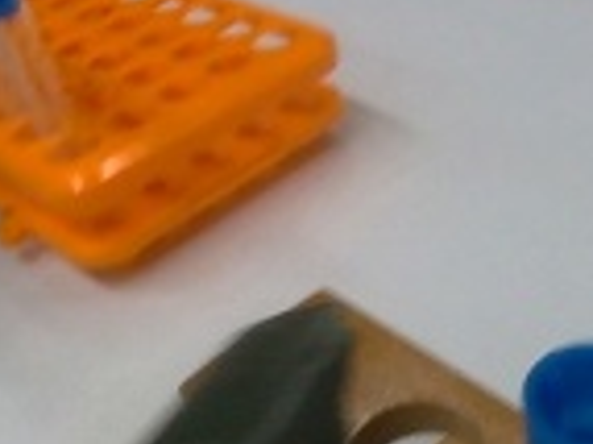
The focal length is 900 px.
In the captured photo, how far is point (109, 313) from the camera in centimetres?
33.1

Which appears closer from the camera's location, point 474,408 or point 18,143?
point 474,408

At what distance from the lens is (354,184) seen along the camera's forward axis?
0.36m

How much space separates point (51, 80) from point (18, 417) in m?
0.10

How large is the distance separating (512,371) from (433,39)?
0.734 feet

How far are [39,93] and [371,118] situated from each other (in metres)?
0.14

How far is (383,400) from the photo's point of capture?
0.506ft

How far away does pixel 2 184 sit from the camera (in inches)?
14.29

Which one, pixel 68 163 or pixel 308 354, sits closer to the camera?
pixel 308 354

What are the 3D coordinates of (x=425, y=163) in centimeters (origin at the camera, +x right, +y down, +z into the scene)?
(5.2, -2.3, 36.3)

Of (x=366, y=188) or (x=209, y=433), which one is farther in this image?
(x=366, y=188)

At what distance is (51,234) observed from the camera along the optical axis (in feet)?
1.11

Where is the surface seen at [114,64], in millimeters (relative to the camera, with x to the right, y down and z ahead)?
(-67, -60, 384)

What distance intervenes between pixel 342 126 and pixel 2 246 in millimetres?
140

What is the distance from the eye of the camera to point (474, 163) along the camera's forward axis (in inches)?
13.98

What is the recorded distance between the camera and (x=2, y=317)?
343 millimetres

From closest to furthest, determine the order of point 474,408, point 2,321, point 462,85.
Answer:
point 474,408, point 2,321, point 462,85

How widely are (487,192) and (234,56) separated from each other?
108 millimetres

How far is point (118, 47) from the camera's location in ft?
1.26

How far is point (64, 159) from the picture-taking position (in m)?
0.33

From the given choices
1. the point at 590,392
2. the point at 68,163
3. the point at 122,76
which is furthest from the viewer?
the point at 122,76

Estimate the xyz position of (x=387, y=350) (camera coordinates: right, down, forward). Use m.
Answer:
(0.017, 0.023, 0.163)

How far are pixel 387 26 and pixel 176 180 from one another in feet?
0.56
